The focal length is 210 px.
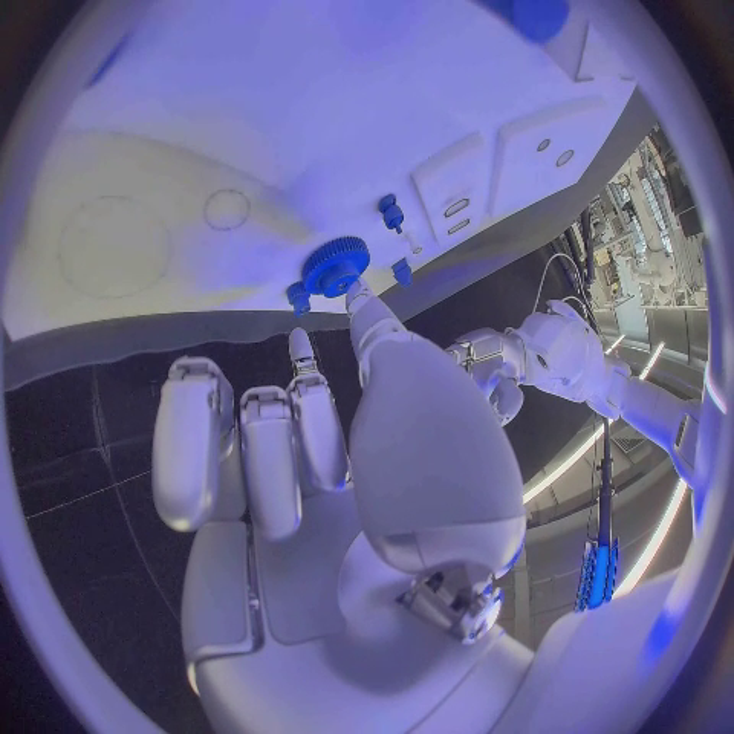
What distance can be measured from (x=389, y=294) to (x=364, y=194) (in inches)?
9.32

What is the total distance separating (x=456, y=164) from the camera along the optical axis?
0.100 meters

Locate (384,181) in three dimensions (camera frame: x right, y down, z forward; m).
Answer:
(0.016, -0.092, 0.108)

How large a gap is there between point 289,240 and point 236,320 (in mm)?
107

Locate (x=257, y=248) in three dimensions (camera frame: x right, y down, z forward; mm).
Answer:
(-65, -61, 115)

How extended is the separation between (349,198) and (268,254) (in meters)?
0.062

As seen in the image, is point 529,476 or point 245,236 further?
point 529,476

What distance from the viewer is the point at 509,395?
0.220 meters

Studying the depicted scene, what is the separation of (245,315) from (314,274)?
8.9 cm

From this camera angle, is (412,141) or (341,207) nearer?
(412,141)

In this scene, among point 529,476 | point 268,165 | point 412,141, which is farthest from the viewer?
point 529,476

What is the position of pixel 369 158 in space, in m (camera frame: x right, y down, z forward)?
(0.005, -0.088, 0.088)

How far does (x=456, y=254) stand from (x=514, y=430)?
1.085 metres

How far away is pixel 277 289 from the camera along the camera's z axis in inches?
6.91

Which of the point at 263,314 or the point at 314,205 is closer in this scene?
the point at 314,205

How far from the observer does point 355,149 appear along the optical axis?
7.9 cm

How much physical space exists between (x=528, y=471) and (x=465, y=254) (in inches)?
51.69

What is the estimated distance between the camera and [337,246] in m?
0.146

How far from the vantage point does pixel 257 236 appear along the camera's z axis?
0.347 ft

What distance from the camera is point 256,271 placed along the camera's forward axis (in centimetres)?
13.6

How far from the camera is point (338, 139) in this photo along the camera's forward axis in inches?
2.82

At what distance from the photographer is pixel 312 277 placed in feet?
0.528

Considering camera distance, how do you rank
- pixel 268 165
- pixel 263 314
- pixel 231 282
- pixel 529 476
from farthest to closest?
pixel 529 476 > pixel 263 314 > pixel 231 282 > pixel 268 165
